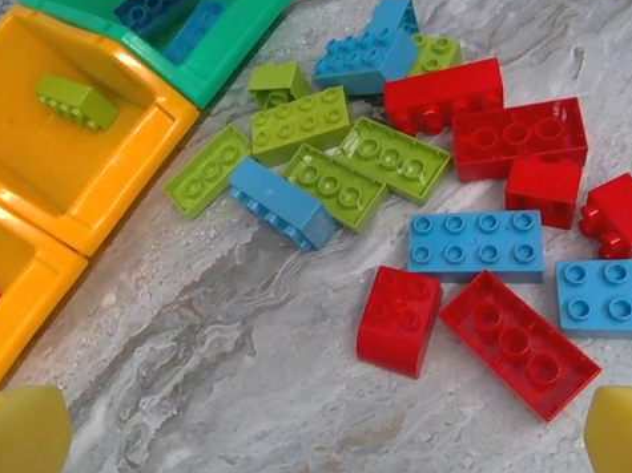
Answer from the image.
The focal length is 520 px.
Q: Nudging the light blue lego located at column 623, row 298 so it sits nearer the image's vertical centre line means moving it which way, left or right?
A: left
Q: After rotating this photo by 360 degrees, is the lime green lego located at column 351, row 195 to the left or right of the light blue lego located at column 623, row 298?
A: left
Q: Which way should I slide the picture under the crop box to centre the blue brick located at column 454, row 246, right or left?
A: left
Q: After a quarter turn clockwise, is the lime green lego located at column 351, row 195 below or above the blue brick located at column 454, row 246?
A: above
